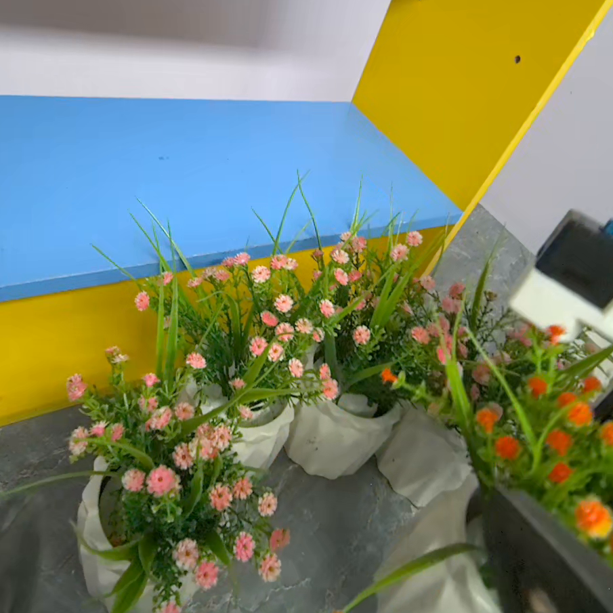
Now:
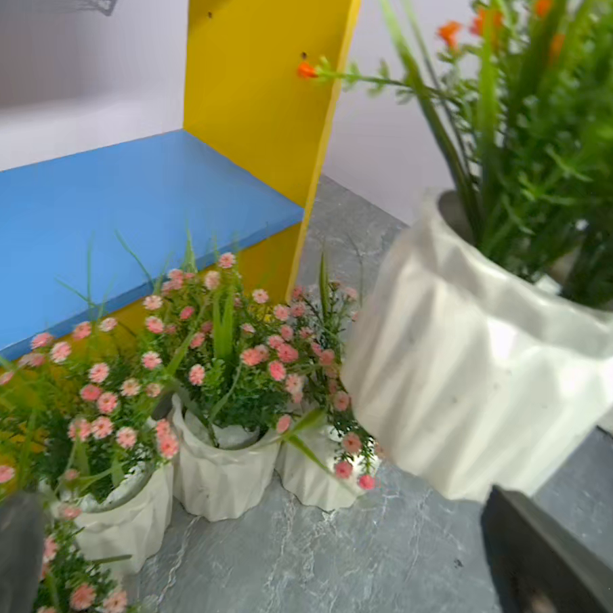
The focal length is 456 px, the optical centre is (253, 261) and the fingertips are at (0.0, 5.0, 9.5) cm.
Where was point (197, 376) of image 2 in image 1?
[362, 336]
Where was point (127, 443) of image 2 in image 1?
[296, 373]
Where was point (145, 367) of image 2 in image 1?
[322, 312]
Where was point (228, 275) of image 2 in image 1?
[411, 253]
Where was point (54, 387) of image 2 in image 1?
[233, 304]
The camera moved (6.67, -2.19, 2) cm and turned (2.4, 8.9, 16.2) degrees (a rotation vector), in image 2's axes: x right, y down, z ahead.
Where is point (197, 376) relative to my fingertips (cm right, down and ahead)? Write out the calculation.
Same point in image 1: (362, 336)
Lens distortion: small
Corrected for the turn = (362, 336) rotated by (-2.4, -8.9, -16.2) degrees = (309, 330)
Shift in x = 309 - 197 = 112 px
Pixels from centre = 309 - 253 = 56 px
Depth = (focal length * move right - pixels from centre * move ahead) / shift = (456 * 6.67 - 56 * 2) / 112 = (3041.52 - 112) / 112 = 2929.52 / 112 = 26.2 cm
Right of the camera ~ -3.2 cm
Down from the camera ~ 6.2 cm
From the fingertips = (right, down, depth) - fingertips = (-3.2, 6.2, 26.2) - (0.0, 5.0, 9.5) = (-3.2, 1.2, 16.7) cm
Would closing now pinch that exact spot? no
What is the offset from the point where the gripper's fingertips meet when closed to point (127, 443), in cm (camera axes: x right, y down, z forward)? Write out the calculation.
Same point in image 1: (296, 373)
Lens distortion: small
Corrected for the turn = (296, 373) rotated by (-2.4, -8.9, -16.2) degrees = (258, 386)
Shift in x = 258 - 127 = 131 px
Pixels from centre = 258 - 253 = 5 px
Depth = (focal length * move right - pixels from centre * move ahead) / shift = (456 * 6.67 - 5 * 2) / 131 = (3041.52 - 10) / 131 = 3031.52 / 131 = 23.1 cm
Right of the camera ~ -6.4 cm
Down from the camera ~ 8.6 cm
From the fingertips = (right, down, depth) - fingertips = (-6.4, 8.6, 23.1) - (0.0, 5.0, 9.5) = (-6.4, 3.6, 13.6) cm
Would closing now pinch that exact spot? no
